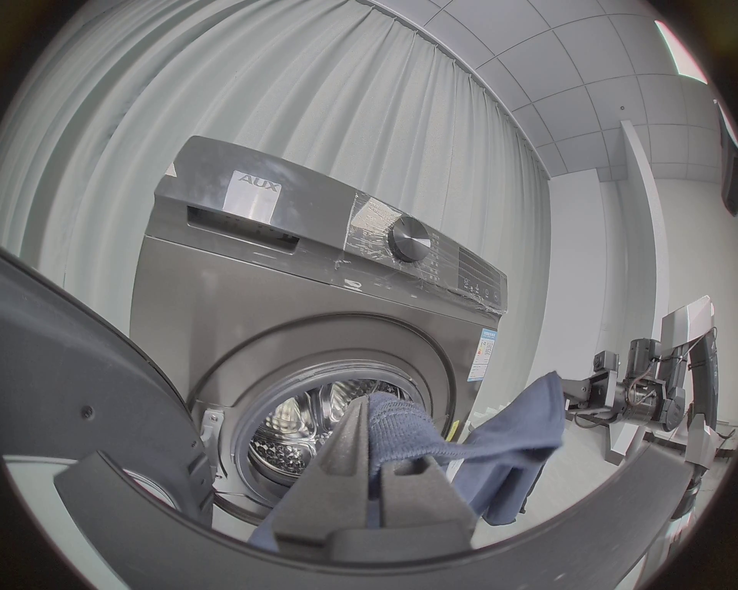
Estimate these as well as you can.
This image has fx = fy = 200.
Which has more distance from the camera: the point at (x=271, y=423) or the point at (x=514, y=375)?
=> The point at (x=514, y=375).
What depth does the camera see the point at (x=352, y=341) at? Answer in inches.
=> 9.9 inches.
does the point at (x=326, y=265) sit further than 4 inches away from the lens
Return a boolean.
=> True
Range to the point at (x=233, y=149)? Answer in inches.
=> 6.3 inches.
What depth does the camera see the point at (x=546, y=338) at? Answer in inches.
=> 68.1 inches.
How far is the point at (x=267, y=200) from where the picture was taken? Answer in inches.
=> 6.9 inches.
Estimate, in the real 3D scene, the distance from the point at (x=326, y=265) to the point at (x=352, y=341). Answer in inches.
=> 4.0 inches.
Could you tell me how far apart the point at (x=514, y=375) and the point at (x=267, y=200) really are? Answer in inches.
=> 88.5 inches.
